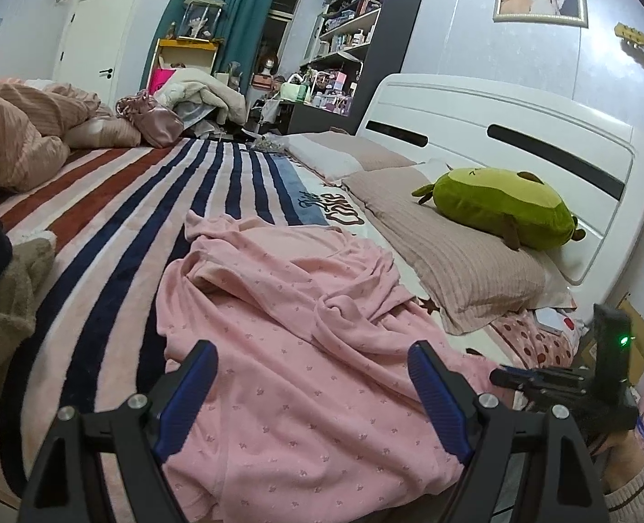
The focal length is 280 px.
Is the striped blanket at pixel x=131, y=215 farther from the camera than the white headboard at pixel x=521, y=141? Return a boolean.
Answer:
False
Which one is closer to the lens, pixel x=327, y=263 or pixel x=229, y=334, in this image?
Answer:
I'd say pixel x=229, y=334.
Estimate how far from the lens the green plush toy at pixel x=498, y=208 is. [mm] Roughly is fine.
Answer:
About 515 mm.
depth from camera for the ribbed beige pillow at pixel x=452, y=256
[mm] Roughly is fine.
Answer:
471 mm.
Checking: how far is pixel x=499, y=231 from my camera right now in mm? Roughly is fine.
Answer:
It's about 526 mm away.
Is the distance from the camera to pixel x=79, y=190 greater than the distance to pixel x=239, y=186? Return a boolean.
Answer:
False
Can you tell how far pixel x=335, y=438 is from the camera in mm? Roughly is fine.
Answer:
Looks like 188 mm.
